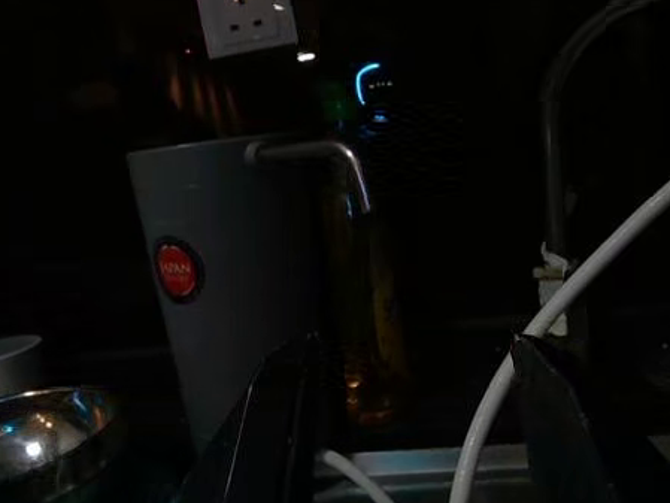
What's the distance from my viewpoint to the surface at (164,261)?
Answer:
I'd estimate 17 inches.
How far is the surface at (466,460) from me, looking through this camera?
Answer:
13 inches from the camera.
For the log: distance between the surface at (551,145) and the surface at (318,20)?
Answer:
Roughly 9 inches.
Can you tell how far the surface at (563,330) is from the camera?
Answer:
About 17 inches.
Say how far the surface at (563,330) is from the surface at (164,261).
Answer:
It comes to 11 inches.
